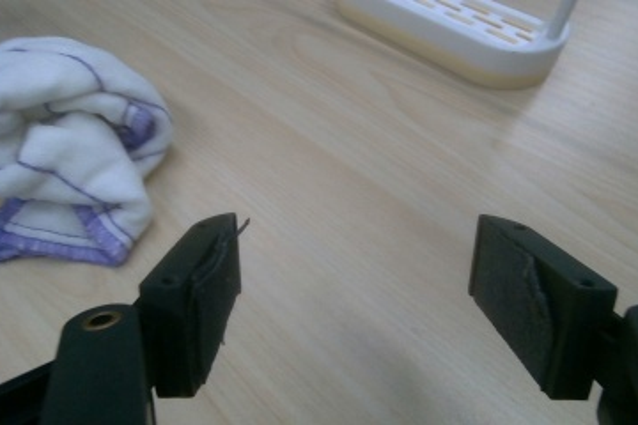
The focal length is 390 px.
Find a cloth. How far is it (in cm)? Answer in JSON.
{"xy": [59, 123], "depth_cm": 16.5}
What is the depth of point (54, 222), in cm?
17.1
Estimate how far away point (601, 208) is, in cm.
17.9
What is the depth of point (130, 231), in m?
0.170
